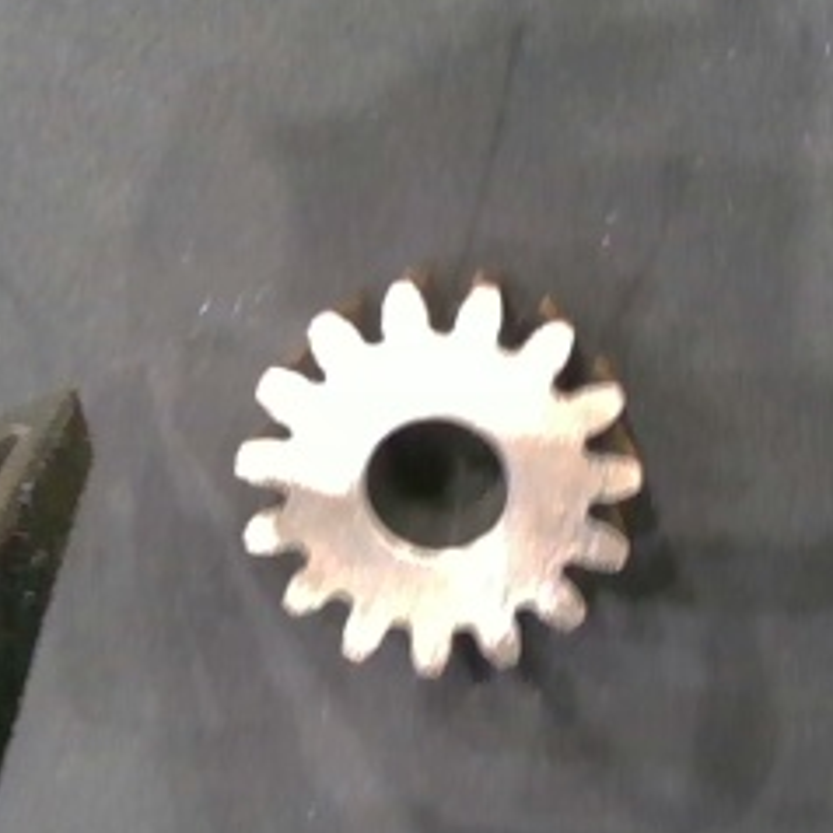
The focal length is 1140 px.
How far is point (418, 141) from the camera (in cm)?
13.3
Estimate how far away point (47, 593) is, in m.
0.116
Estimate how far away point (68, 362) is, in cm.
14.3
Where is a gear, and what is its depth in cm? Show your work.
Position in the image: (425, 386)
Endpoints: (243, 477), (638, 477)
Span in pixels = 638 - 243 = 395 px
Physical span ≈ 4.3 cm
Depth = focal length * physical span / span in pixels = 1140 * 4.3 / 395 = 12.4 cm
